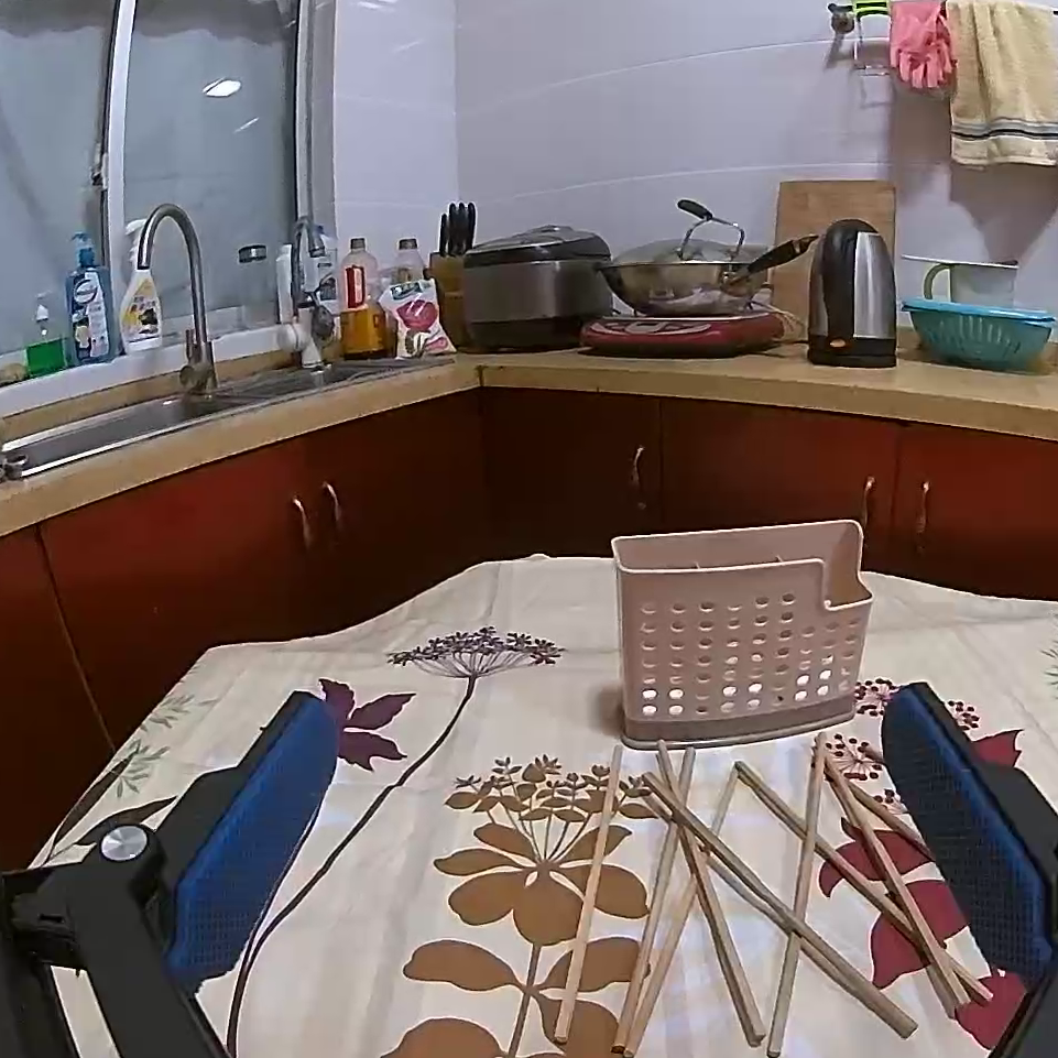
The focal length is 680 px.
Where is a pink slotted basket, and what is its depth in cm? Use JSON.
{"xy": [739, 625], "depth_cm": 44.0}
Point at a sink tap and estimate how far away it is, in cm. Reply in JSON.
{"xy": [200, 357], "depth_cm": 109.8}
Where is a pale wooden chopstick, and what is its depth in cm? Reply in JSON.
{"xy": [574, 979], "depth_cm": 28.6}
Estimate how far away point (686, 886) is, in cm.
34.7
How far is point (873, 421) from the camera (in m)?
0.823
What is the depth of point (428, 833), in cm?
39.1
